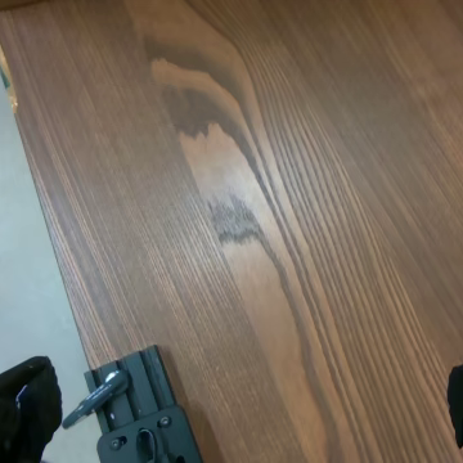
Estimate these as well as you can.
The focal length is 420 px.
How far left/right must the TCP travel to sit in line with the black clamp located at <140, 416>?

Roughly 9.7 cm left.

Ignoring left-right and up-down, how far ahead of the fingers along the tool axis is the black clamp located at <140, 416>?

It's 16.4 cm.

